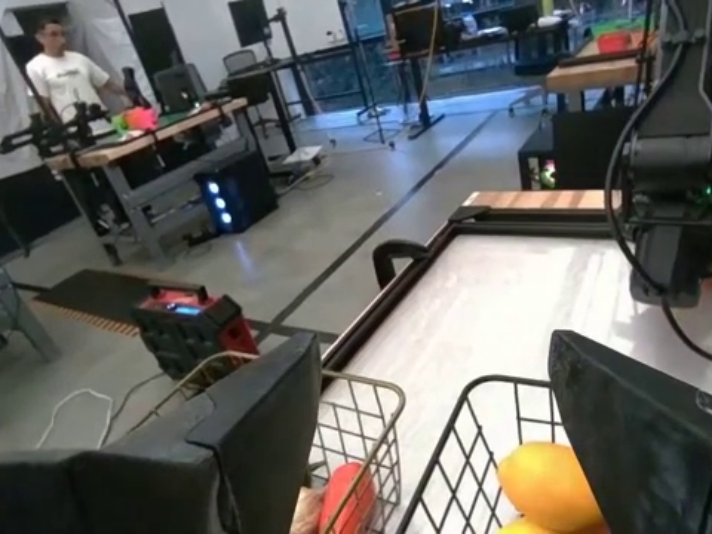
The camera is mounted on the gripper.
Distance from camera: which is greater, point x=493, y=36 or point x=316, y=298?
point x=493, y=36
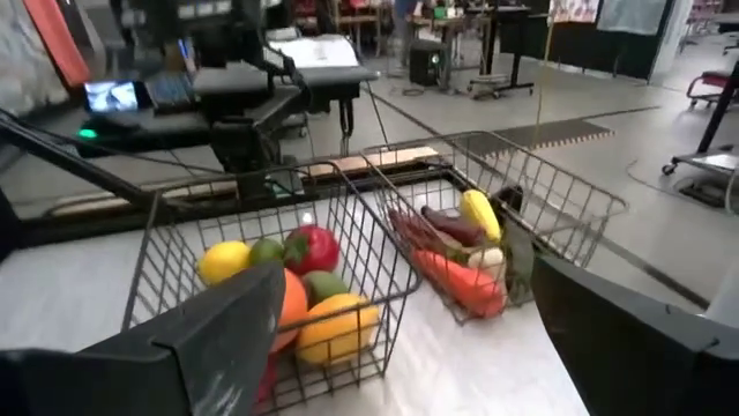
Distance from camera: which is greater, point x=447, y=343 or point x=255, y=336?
point x=447, y=343
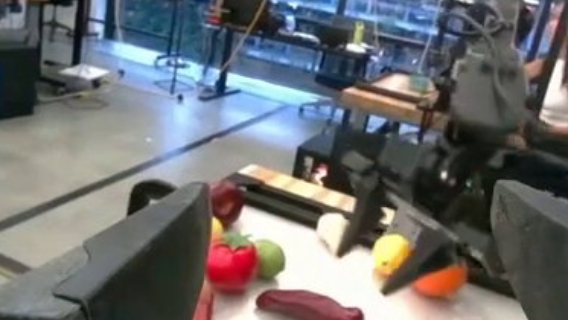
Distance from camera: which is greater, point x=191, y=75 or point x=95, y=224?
point x=191, y=75
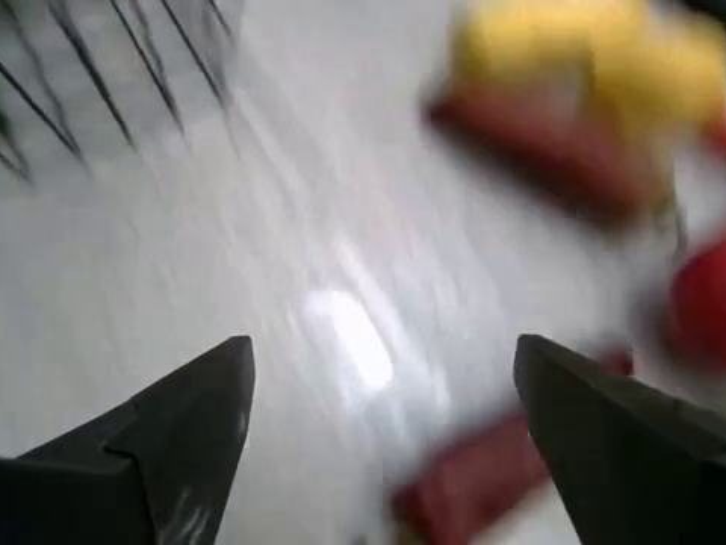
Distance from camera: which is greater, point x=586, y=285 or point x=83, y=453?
point x=586, y=285
